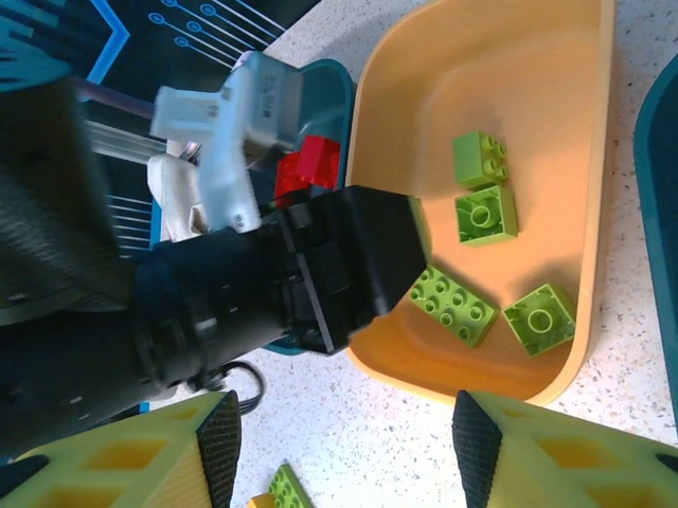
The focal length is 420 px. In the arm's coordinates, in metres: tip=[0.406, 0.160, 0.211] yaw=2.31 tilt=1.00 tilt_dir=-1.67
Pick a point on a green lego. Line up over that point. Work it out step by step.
Green lego: pixel (540, 318)
Where the gripper would land: (562, 379)
Offset right in the image ≈ -0.023 m
Offset up in the image ≈ 0.031 m
Image right, in the arm's axes = (cos(yaw), sin(yaw)) = (cos(2.31), sin(2.31)) = (-0.674, 0.739)
Image up, in the arm's axes = (-sin(yaw), cos(yaw)) = (-0.739, -0.674)
Move = offset right * image right + offset up * image up = -0.023 * (-0.674, 0.739) + 0.031 * (-0.739, -0.674) = (-0.007, -0.038) m
Goal = tip + move = (0.406, 0.160) + (-0.007, -0.038) = (0.399, 0.122) m
Length of the move = sqrt((-0.007)^2 + (-0.038)^2) = 0.039 m
Lined up before the move (within 0.02 m)? 0.039 >= 0.02, so no
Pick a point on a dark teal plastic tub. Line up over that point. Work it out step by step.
Dark teal plastic tub: pixel (655, 140)
Where the gripper would land: (562, 379)
Offset right in the image ≈ 0.048 m
Offset up in the image ≈ 0.098 m
Image right, in the arm's axes = (cos(yaw), sin(yaw)) = (cos(2.31), sin(2.31)) = (-0.674, 0.739)
Image up, in the arm's axes = (-sin(yaw), cos(yaw)) = (-0.739, -0.674)
Move = offset right * image right + offset up * image up = 0.048 * (-0.674, 0.739) + 0.098 * (-0.739, -0.674) = (-0.105, -0.031) m
Goal = tip + move = (0.406, 0.160) + (-0.105, -0.031) = (0.301, 0.129) m
Length of the move = sqrt((-0.105)^2 + (-0.031)^2) = 0.109 m
Lined up before the move (within 0.02 m)? 0.109 >= 0.02, so no
